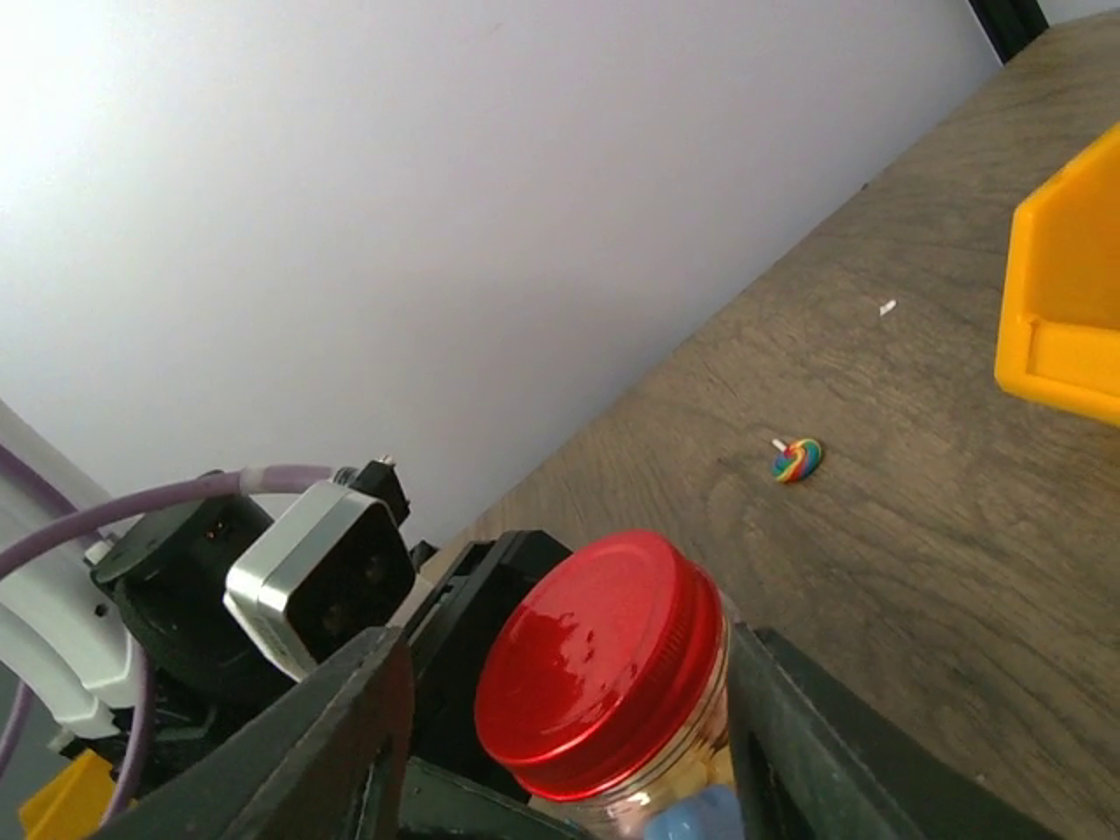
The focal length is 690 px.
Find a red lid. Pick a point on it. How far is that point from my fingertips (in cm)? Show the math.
Where the fingertips would meet: at (567, 666), depth ≈ 9.5 cm
Red lid: at (601, 664), depth ≈ 14.2 cm
Forward = object depth − fingertip depth = 14.2 − 9.5 = 4.7 cm
Right of the fingertips ≈ 0.8 cm
Down from the fingertips ≈ 1.7 cm
Total distance = √(forward² + right² + down²) = √(4.7² + 0.8² + 1.7²) = 5.1 cm
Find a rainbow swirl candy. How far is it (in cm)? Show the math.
Location: (798, 459)
Opposite edges: (778, 480), (817, 441)
Span in the image = √((817 − 778)² + (480 − 441)²) = 55 px
Actual span ≈ 2.9 cm
Depth = focal length × actual span / span in the image = 690 × 2.9 / 55 = 36.4 cm
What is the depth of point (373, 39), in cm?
56.1
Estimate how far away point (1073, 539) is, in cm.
22.5
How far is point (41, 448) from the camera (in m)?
0.28
